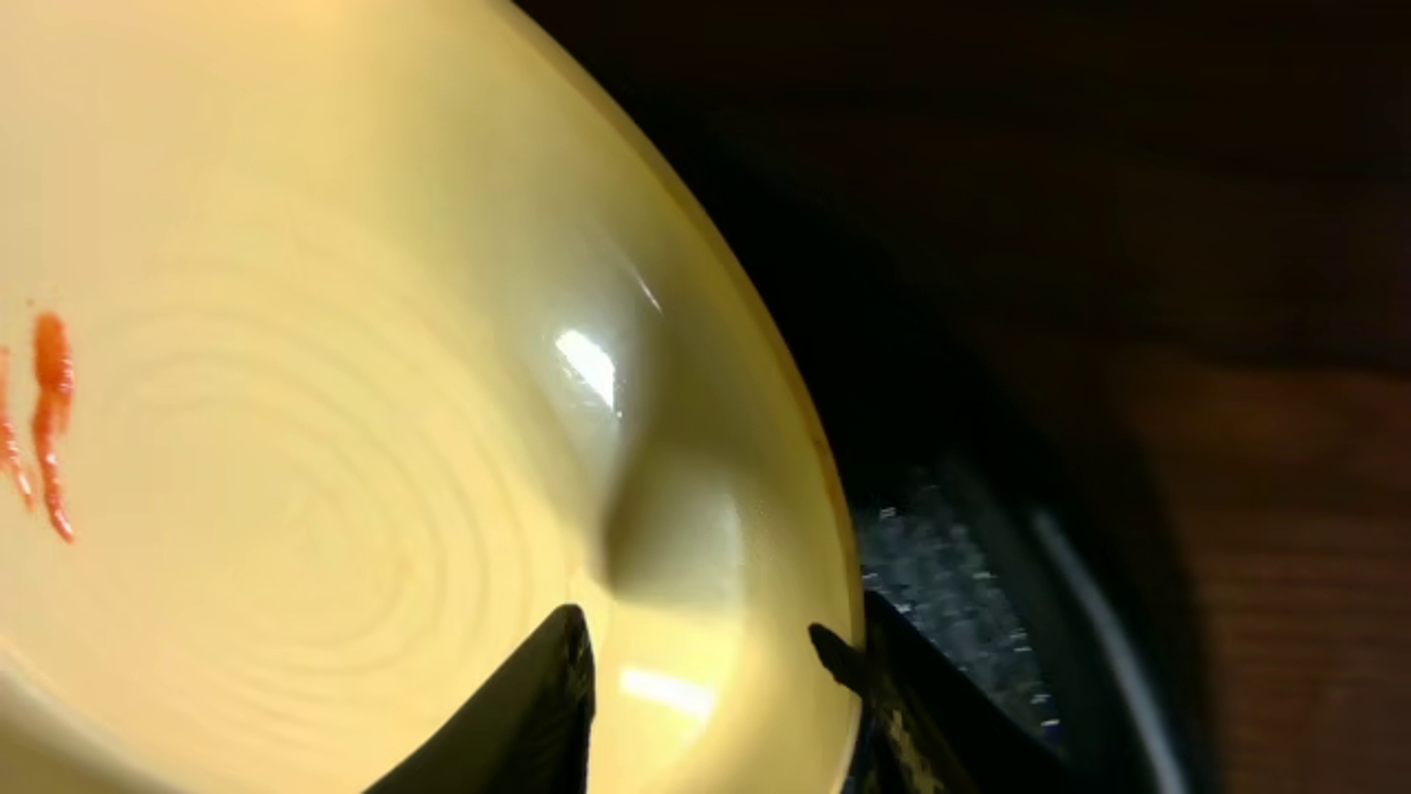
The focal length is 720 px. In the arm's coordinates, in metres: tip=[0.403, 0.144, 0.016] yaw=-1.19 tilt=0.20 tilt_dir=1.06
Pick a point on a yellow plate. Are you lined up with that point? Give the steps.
Yellow plate: at (444, 415)
Where the gripper would land: (705, 621)
Offset right in the image ≈ -0.038 m
Offset up in the image ≈ 0.029 m
Image right, in the arm's axes = (cos(yaw), sin(yaw)) = (cos(-1.19), sin(-1.19)) = (0.372, -0.928)
Image up, in the arm's axes = (-sin(yaw), cos(yaw)) = (0.928, 0.372)
Move = offset right × image right + offset up × image up = -0.038 × (0.372, -0.928) + 0.029 × (0.928, 0.372) = (0.013, 0.046) m
New position = tip + move = (0.403, 0.144) + (0.013, 0.046) = (0.416, 0.190) m
Distance to move = √(0.013² + 0.046²) = 0.048 m
Lined up (within 0.02 m)? 0.048 ≥ 0.02, so no
